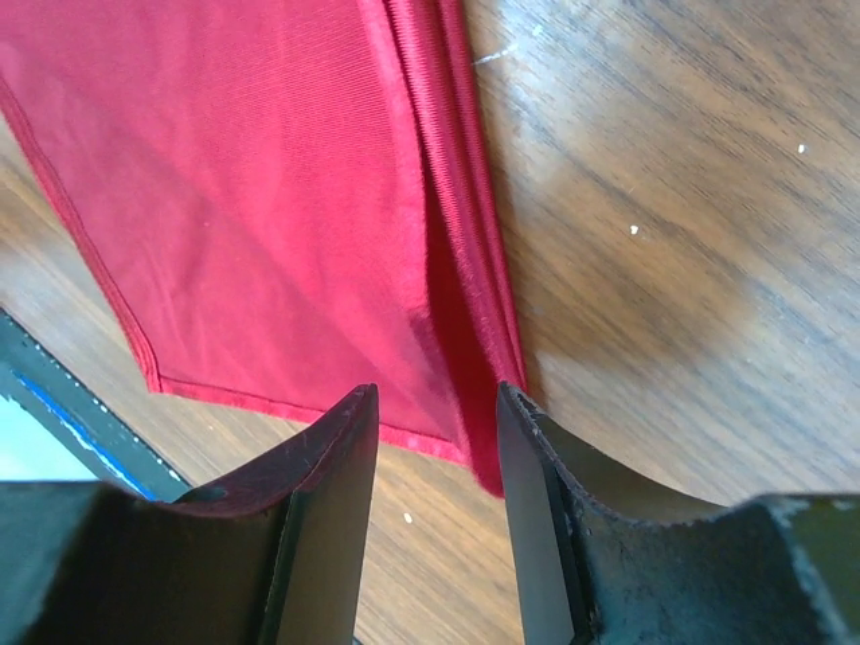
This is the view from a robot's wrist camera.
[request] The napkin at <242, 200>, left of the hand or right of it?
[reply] Left
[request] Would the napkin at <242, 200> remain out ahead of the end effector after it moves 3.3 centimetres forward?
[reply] Yes
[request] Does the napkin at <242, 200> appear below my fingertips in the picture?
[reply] No
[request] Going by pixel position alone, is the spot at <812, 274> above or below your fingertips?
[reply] Above
